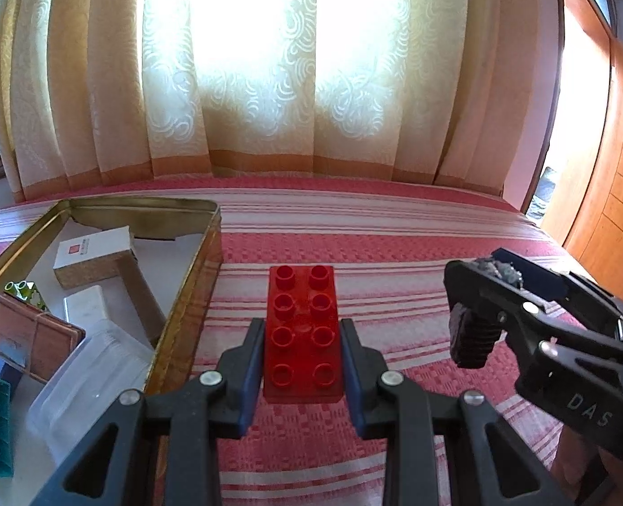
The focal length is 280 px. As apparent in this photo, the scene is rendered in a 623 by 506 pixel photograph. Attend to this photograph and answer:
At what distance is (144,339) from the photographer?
153mm

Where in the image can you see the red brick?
(302, 332)

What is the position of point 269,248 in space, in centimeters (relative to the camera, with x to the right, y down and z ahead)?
(-4.1, -0.5, 26.8)

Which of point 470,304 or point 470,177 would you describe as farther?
point 470,177

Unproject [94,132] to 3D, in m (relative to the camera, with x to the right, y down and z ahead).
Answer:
(-0.315, -0.180, 0.279)

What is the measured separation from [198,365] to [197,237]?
0.126 m

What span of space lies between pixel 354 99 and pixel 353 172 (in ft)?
0.426

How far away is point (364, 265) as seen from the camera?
0.872 feet

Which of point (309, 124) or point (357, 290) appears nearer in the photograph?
point (357, 290)

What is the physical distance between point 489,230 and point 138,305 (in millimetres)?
488

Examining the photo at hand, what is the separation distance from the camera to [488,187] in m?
0.560

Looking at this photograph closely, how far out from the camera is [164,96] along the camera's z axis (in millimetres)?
285

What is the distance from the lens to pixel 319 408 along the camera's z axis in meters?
0.143

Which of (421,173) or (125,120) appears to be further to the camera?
(421,173)

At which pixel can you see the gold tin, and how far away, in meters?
(201, 265), 0.171 meters

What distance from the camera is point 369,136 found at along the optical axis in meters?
0.417

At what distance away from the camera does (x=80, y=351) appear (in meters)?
0.100

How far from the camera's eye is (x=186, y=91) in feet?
0.961

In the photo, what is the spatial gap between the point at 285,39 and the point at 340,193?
0.794ft
